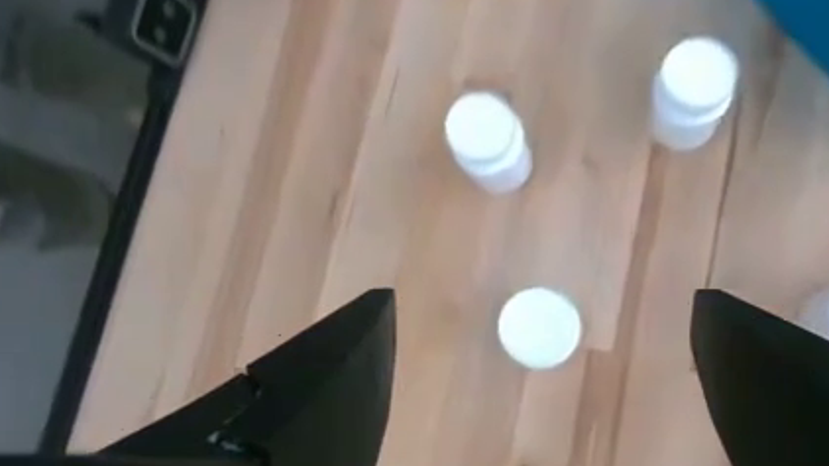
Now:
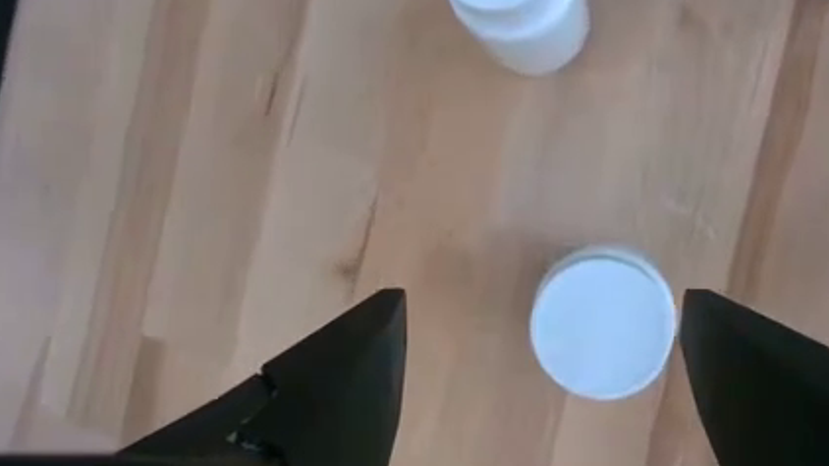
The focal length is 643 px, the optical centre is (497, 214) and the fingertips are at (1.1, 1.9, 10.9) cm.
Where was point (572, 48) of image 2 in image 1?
[522, 178]
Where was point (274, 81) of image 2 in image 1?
[335, 195]
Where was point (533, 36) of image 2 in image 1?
[500, 172]
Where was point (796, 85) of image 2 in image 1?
[653, 198]
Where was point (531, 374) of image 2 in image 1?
[501, 374]
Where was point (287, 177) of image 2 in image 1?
[342, 254]
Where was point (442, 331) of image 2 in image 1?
[443, 355]
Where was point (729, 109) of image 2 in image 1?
[615, 212]
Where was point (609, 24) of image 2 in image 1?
[544, 164]
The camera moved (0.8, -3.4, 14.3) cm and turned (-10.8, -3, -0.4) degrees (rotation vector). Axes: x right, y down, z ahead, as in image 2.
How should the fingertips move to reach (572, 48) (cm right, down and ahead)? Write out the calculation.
In image 1: (522, 178)
Lens distortion: small, but the parallax is too slight for a reliable depth
Estimated depth ≈ 21.9 cm
Right of the camera = (x − centre x) × depth / focal length = (572 − 497) × 21.9 / 643 = 2.6 cm
Down from the camera = (y − centre y) × depth / focal length = (48 − 214) × 21.9 / 643 = -5.7 cm
From the fingertips = (right, down, depth) − fingertips = (2.6, -5.7, 21.9) − (1.1, 1.9, 10.9) = (1.5, -7.6, 11.0) cm
Is that point where the fingertips would close? no
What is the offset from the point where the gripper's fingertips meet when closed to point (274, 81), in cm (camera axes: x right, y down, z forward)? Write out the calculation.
In image 1: (335, 195)
Lens distortion: small
Without the rotation = (335, 195) rotated by (10.8, 3, 0.4) degrees = (368, 71)
Disparity in x = 368 − 274 = 94 px
Pixels from centre = 368 − 497 = -129 px
Depth = (focal length × move right − pixels from centre × move ahead) / disparity = (643 × 0.8 − (-129) × 14.3) / 94 = (514.4 − (-1844.7)) / 94 = 2359.1 / 94 = 25.1 cm
Right of the camera = (x − centre x) × depth / focal length = (274 − 497) × 25.1 / 643 = -8.7 cm
Down from the camera = (y − centre y) × depth / focal length = (81 − 214) × 25.1 / 643 = -5.2 cm
From the fingertips = (right, down, depth) − fingertips = (-8.7, -5.2, 25.1) − (1.1, 1.9, 10.9) = (-9.8, -7.1, 14.2) cm
Is that point where the fingertips would close? no
